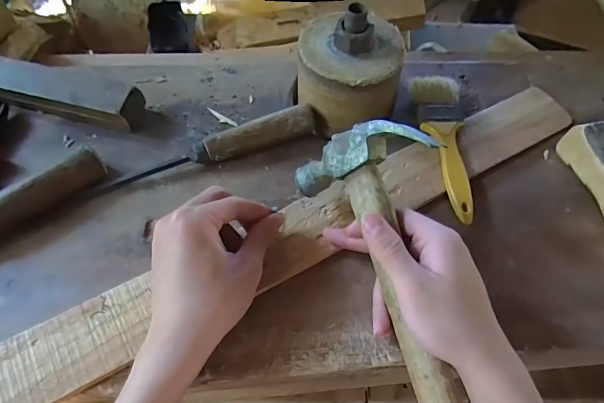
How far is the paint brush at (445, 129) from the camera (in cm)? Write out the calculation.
Edge pixels: (441, 76), (464, 224)
Actual size across the view: about 14.9 cm
Apparent size = sqrt((464 - 441)^2 + (224 - 76)^2) = 150 px
Focal length: about 410 px
Depth = focal length * actual size / apparent size = 410 * 14.9 / 150 = 40.7 cm
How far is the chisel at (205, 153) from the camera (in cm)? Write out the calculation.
Edge pixels: (95, 189), (315, 119)
Actual size across the view: about 22.1 cm
Apparent size = sqrt((315 - 95)^2 + (189 - 119)^2) = 231 px
Depth = focal length * actual size / apparent size = 410 * 22.1 / 231 = 39.2 cm
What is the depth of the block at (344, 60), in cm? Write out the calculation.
Edge pixels: (351, 3), (351, 127)
Actual size across the view: about 12.1 cm
Apparent size = 127 - 3 = 124 px
Depth = focal length * actual size / apparent size = 410 * 12.1 / 124 = 40.0 cm
